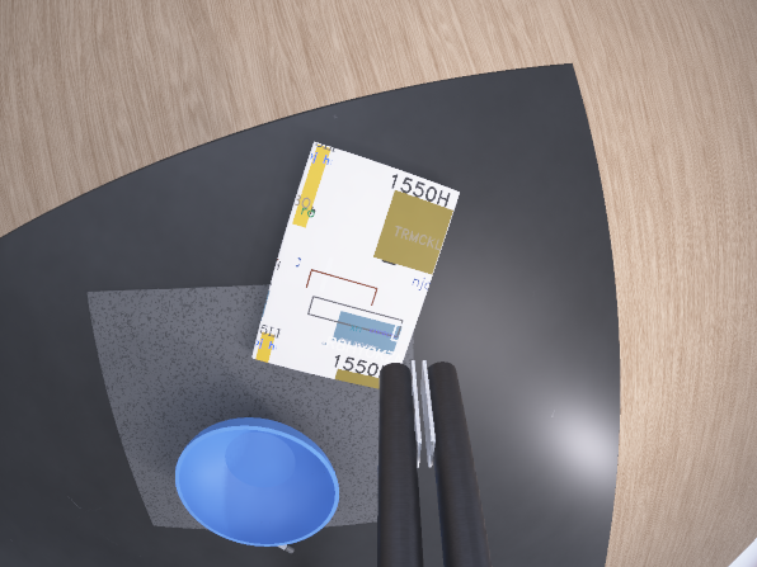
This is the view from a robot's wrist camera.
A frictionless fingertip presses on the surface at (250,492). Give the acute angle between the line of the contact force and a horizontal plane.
56 degrees.
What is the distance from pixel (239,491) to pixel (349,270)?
23.3 cm.
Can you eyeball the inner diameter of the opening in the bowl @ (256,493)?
12.9 cm.
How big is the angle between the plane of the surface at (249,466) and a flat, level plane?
0 degrees.
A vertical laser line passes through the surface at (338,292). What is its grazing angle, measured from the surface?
90 degrees.
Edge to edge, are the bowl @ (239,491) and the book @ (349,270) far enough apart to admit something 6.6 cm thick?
No.
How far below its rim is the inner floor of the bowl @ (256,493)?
4.6 cm.
